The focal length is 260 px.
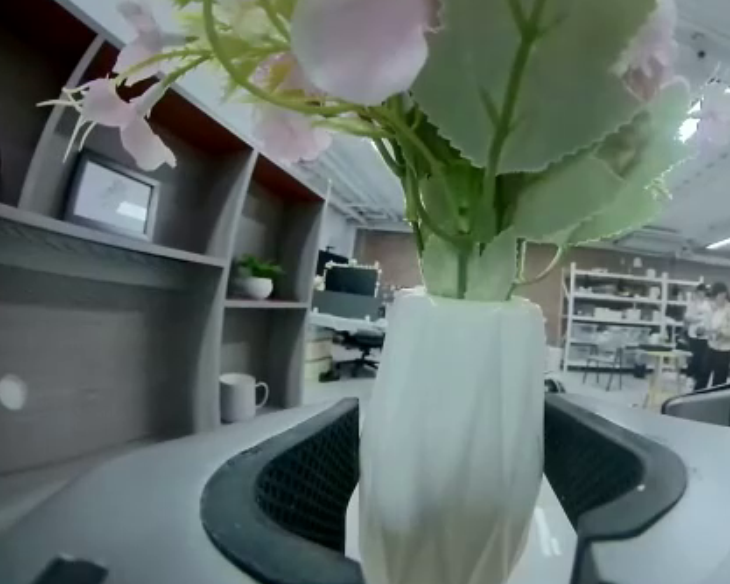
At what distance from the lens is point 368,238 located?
523.5 centimetres

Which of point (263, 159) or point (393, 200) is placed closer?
point (263, 159)

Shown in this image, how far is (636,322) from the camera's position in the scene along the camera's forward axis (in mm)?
3097

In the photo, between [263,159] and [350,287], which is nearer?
[263,159]

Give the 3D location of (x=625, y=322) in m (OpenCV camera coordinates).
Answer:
(4.465, 0.662, 3.190)

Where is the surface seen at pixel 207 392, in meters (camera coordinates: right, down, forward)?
(-0.286, 0.178, 0.459)

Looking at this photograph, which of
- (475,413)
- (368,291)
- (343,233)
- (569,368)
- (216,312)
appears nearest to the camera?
(475,413)

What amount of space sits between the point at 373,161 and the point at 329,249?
216.0 centimetres

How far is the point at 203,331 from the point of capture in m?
0.463

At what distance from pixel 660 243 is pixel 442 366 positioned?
20.091ft

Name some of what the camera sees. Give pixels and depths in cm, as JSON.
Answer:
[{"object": "white ribbed vase", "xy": [454, 472], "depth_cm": 7.9}]

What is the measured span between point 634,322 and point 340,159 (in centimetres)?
564.4

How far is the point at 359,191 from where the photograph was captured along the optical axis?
14.702ft

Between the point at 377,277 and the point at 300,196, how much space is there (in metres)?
2.048

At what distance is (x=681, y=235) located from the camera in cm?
256.1

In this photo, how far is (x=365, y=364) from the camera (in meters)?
3.501

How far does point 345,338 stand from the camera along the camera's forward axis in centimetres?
355.0

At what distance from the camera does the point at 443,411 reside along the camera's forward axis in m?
0.082
